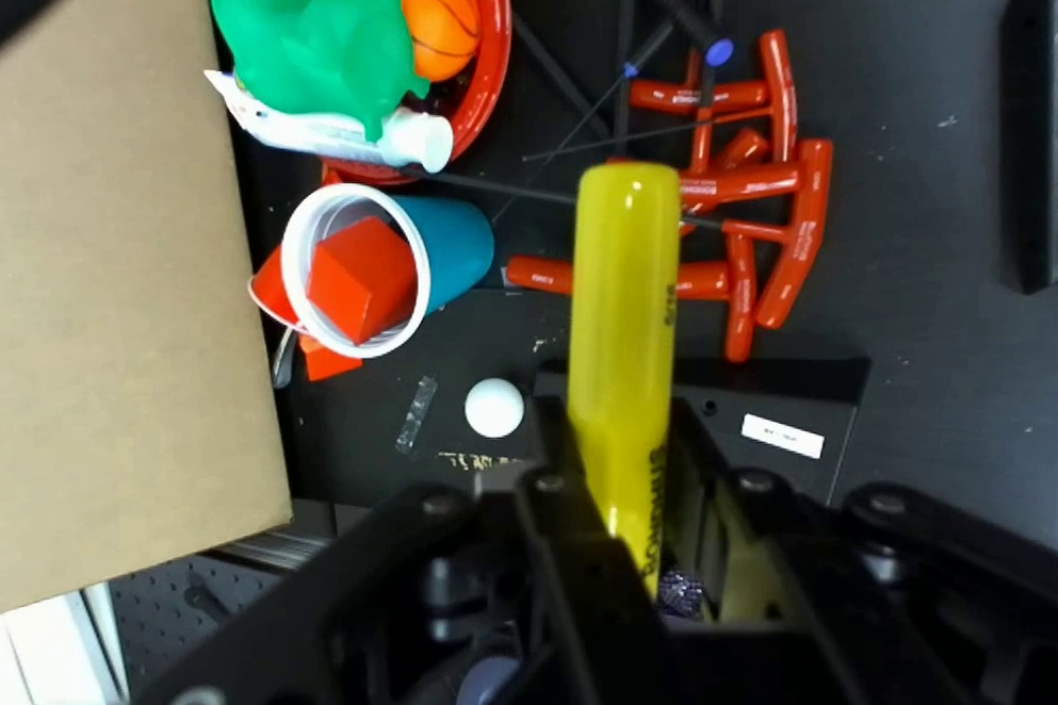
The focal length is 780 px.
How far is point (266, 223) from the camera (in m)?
0.610
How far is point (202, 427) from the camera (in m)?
0.586
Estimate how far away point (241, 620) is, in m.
0.095
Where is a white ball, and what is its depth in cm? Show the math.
Location: (495, 407)
Opposite edges: (494, 378), (494, 438)
Span in pixels = 438 - 378 = 60 px
Actual span ≈ 4.0 cm
Depth = focal length * actual span / span in pixels = 780 * 4.0 / 60 = 52.0 cm
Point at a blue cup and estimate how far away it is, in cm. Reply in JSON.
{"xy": [458, 250], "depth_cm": 47.5}
